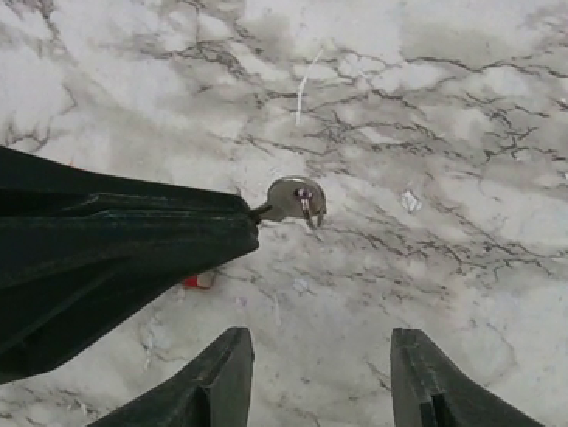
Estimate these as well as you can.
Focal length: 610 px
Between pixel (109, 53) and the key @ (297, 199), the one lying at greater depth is pixel (109, 53).
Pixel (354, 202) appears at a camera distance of 30.2 centimetres.
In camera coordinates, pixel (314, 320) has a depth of 30.0 centimetres.
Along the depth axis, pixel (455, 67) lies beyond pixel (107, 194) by 13.6 centimetres.
